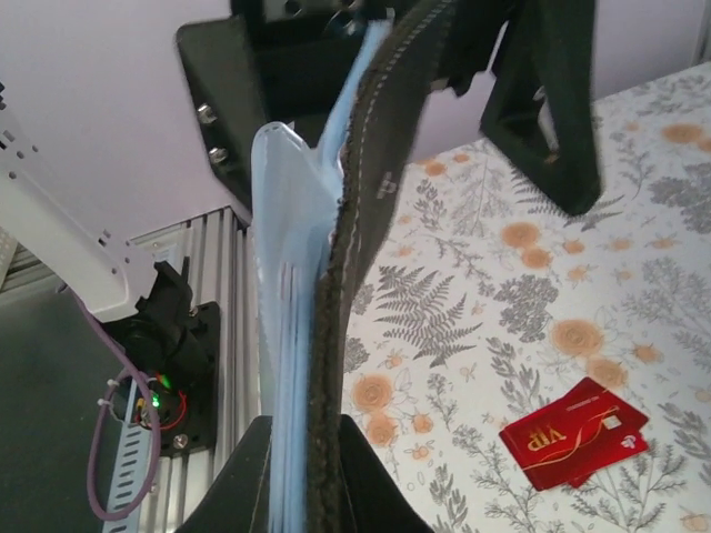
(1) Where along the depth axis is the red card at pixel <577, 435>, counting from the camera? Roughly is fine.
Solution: Depth: 15in.
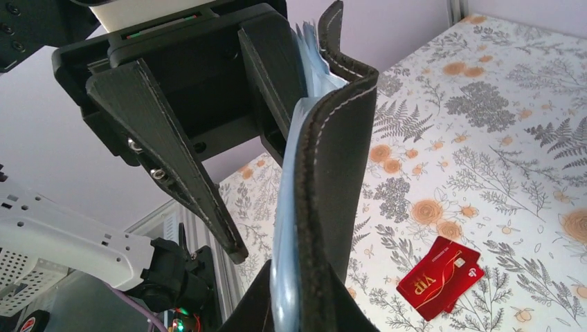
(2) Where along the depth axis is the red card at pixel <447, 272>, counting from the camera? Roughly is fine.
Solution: Depth: 15in.
